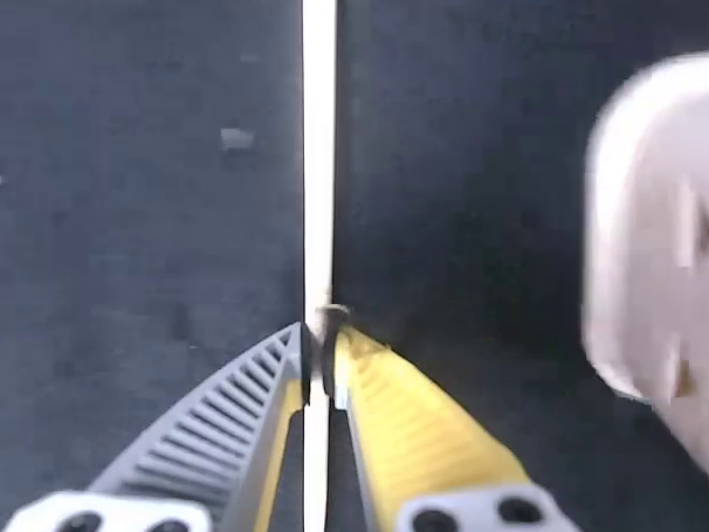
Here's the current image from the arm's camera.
Check which of the spot at x=201, y=126 and the spot at x=43, y=389 is farther from the camera.
Answer:
the spot at x=43, y=389
Guess how far the spot at x=256, y=268 is from the lens. Use centimetres.
Answer:
12.1 cm
Estimate how far from the lens the spot at x=76, y=475 is. Use centimetres.
Answer:
14.0 cm
Could you estimate how far the spot at x=706, y=25 is from the camera? Use centimetres.
Answer:
10.7 cm
Estimate the real-world distance between the spot at x=287, y=204 and the spot at x=256, y=268. Use centimetres.
Answer:
1.7 cm
Find the distance between the spot at x=287, y=204 and the camera. Use centimetres.
Answer:
11.6 cm
